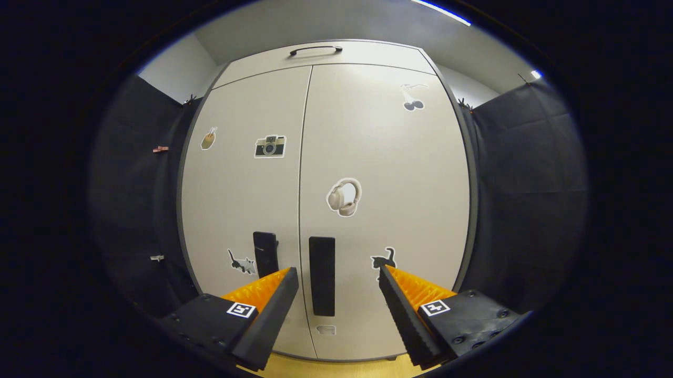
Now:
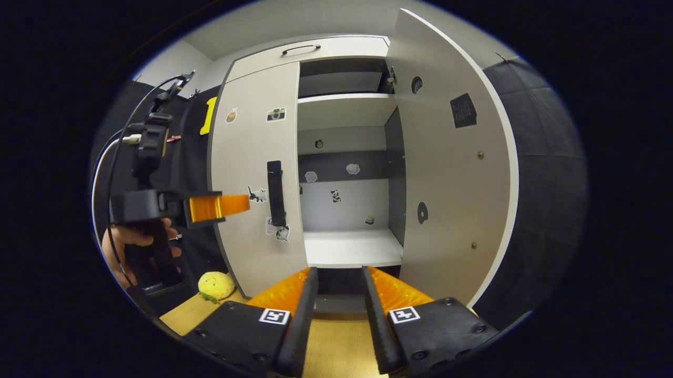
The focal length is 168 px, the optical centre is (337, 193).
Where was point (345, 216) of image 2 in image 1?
hidden
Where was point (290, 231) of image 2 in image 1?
hidden
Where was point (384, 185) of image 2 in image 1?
hidden
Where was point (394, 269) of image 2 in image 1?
hidden
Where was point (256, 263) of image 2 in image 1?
hidden
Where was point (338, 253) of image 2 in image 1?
hidden
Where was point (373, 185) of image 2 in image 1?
hidden
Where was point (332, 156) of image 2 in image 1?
hidden
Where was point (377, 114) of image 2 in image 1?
hidden
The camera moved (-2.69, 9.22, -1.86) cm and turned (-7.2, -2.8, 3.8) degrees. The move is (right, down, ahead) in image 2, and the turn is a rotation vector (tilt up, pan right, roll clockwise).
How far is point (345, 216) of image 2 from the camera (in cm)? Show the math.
Same point in image 1: hidden, so can't triangulate
Depth by eye: about 65.3 cm
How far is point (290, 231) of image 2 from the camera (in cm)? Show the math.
Same point in image 1: hidden, so can't triangulate
Depth by eye: about 35.7 cm
